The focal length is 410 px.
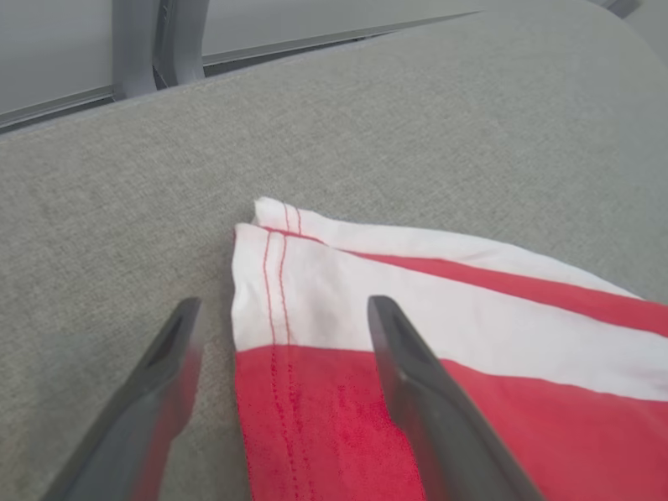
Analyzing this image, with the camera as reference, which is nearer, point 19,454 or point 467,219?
point 19,454

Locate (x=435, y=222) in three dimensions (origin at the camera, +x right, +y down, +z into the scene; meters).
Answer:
(0.048, -0.013, 0.204)

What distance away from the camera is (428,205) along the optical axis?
0.207 m

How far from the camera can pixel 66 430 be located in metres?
0.104

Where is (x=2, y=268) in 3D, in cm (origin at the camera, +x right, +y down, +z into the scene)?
(-10.0, 0.5, 11.5)

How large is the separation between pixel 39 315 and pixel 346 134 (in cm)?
15.0

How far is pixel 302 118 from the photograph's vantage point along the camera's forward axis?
196 millimetres

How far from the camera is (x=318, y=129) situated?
0.198 meters

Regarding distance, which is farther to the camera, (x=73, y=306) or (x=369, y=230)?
(x=369, y=230)

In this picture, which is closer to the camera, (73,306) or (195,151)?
(73,306)

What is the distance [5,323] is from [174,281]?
5.1 centimetres

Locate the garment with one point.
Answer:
[514, 427]

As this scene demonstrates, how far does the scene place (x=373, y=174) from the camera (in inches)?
7.96

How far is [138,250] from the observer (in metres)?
0.138

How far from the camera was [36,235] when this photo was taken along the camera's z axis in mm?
124

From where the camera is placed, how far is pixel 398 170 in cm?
20.8

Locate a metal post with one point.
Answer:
(135,25)

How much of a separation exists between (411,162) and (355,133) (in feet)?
0.103
